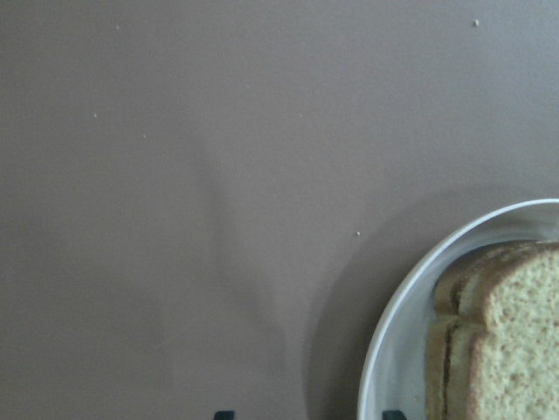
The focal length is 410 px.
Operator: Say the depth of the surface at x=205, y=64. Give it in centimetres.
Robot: I'd say 18 cm.
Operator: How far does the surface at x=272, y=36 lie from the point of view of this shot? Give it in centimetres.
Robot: That's 19 cm.
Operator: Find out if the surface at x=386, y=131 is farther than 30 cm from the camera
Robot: No
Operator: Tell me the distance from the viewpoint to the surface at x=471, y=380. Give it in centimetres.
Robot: Roughly 16 cm.
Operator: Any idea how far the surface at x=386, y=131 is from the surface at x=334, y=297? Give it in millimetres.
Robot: Close to 85 mm.
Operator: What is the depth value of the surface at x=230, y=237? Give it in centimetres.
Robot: Its depth is about 19 cm.
